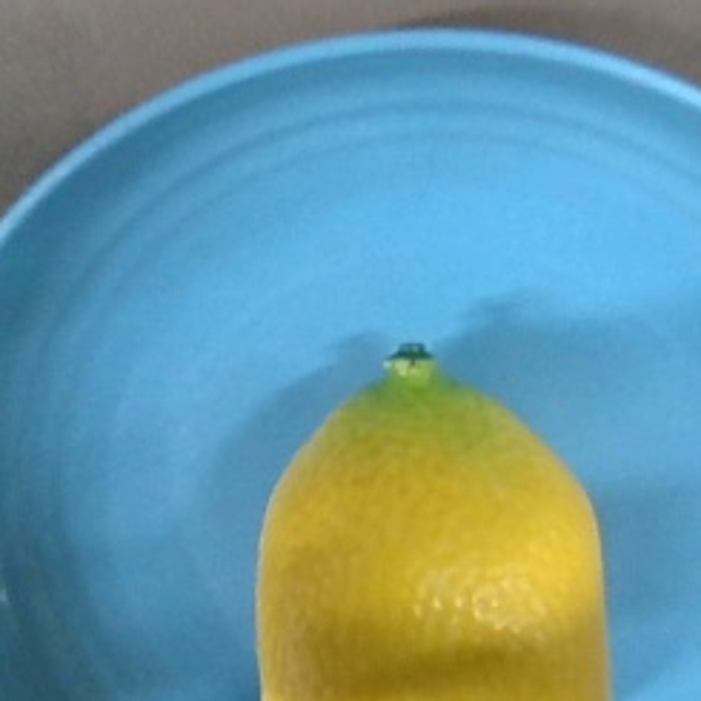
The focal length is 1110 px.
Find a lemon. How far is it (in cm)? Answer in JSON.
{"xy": [427, 613], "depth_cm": 16.3}
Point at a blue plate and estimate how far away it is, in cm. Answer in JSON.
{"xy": [138, 339], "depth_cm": 20.3}
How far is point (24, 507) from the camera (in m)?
0.209
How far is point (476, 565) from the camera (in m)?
0.166
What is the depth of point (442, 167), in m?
0.191
